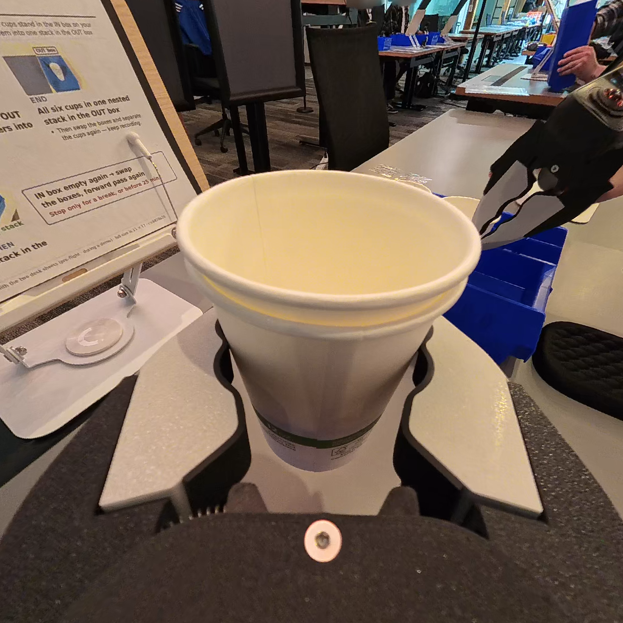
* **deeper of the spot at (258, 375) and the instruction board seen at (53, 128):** The instruction board seen at (53, 128).
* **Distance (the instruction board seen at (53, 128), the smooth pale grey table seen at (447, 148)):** 120.3 cm.
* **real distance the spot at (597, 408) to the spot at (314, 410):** 39.5 cm.
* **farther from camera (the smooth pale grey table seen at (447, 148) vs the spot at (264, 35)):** The smooth pale grey table seen at (447, 148).
